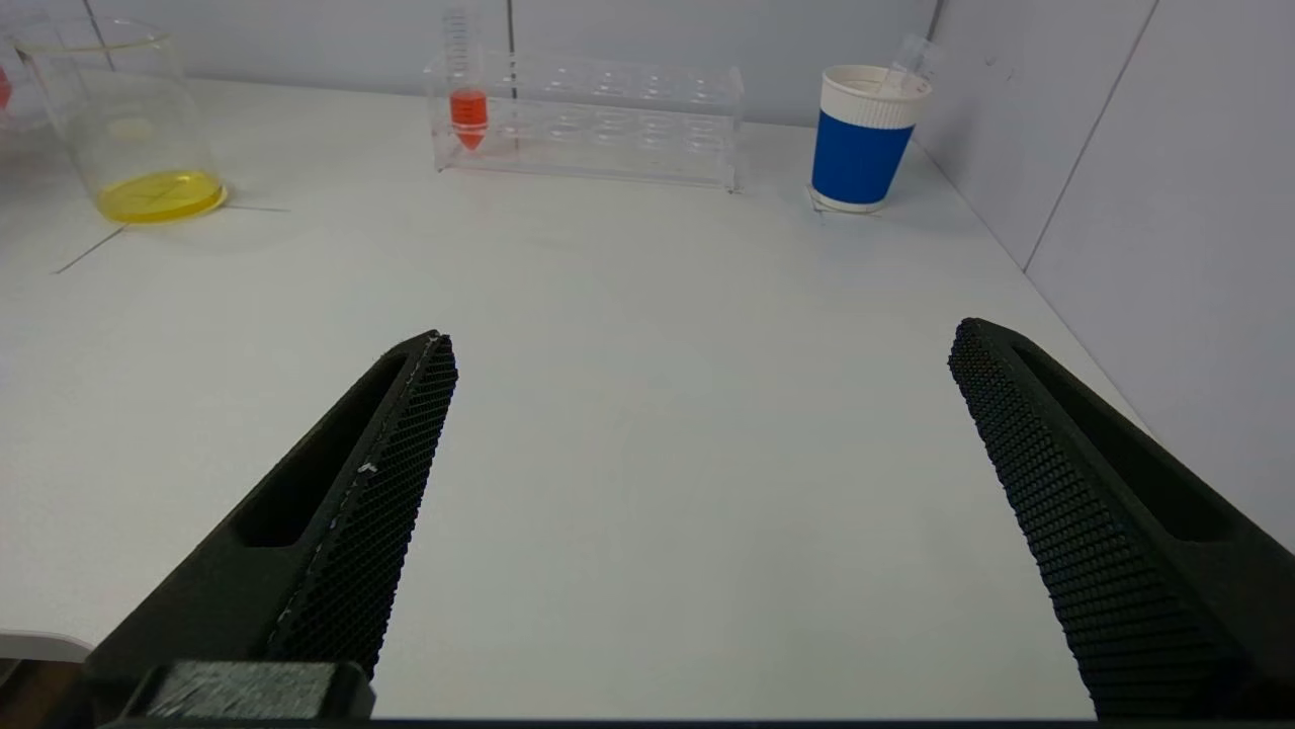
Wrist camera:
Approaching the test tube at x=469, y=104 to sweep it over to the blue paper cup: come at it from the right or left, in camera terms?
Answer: left
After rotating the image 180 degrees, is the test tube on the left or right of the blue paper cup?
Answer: right
